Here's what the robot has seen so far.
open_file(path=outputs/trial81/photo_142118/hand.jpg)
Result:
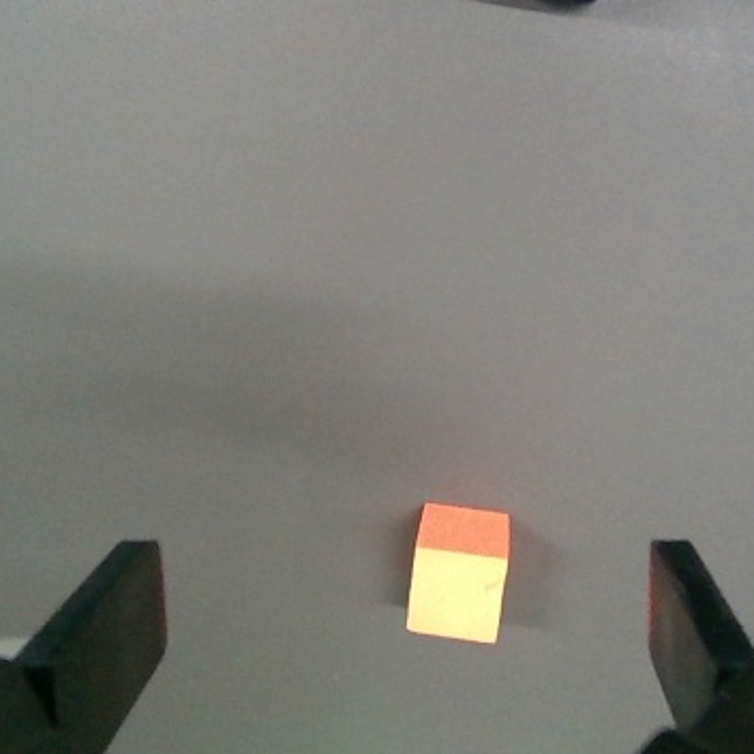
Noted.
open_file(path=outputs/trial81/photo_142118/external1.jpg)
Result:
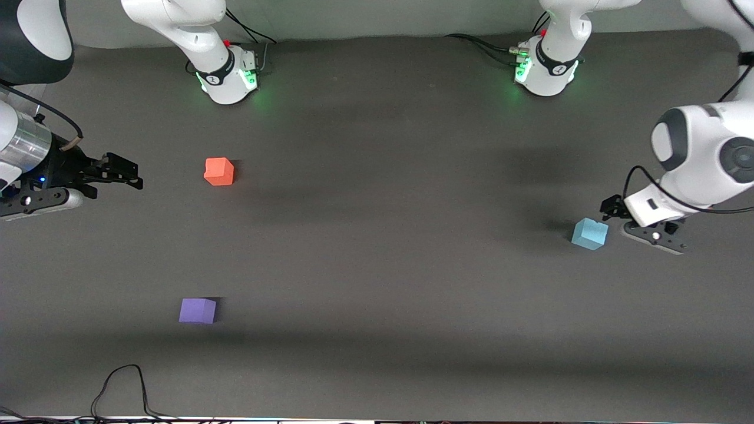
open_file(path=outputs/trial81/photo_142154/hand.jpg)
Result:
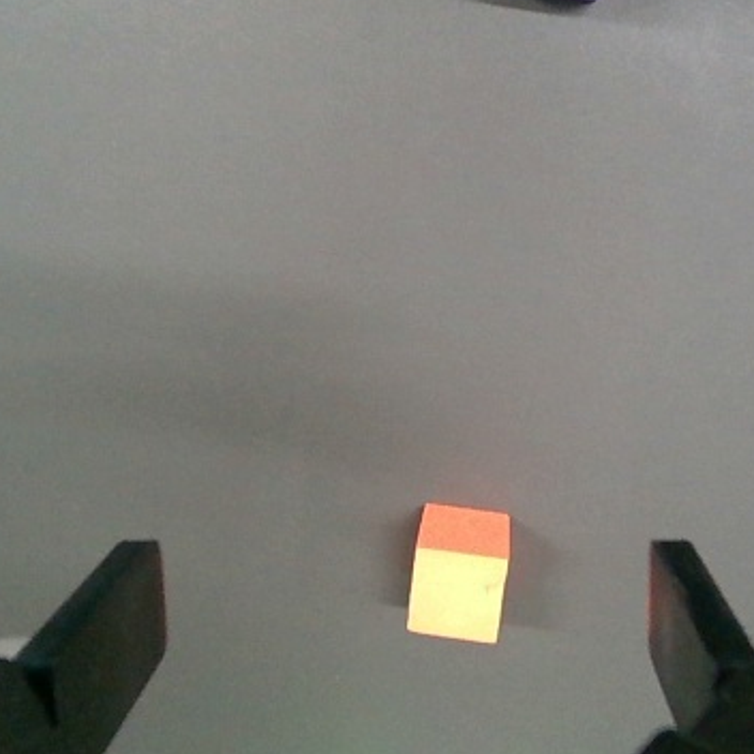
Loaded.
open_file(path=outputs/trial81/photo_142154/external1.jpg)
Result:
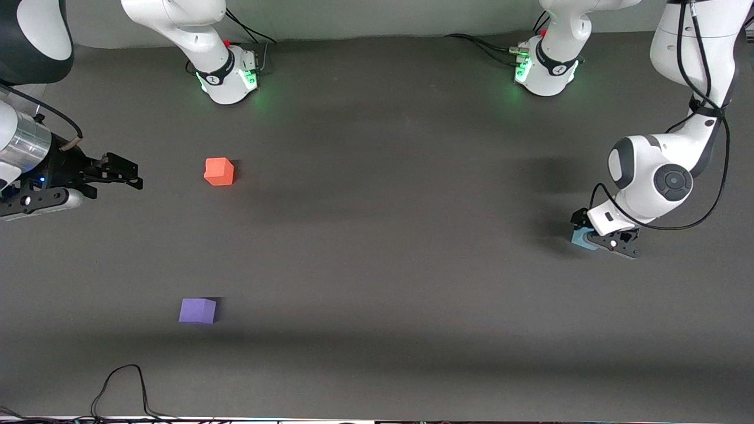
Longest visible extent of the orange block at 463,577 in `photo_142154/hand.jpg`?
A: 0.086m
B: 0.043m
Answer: A
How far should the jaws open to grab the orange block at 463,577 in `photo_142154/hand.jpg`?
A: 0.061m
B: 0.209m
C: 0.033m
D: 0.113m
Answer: A
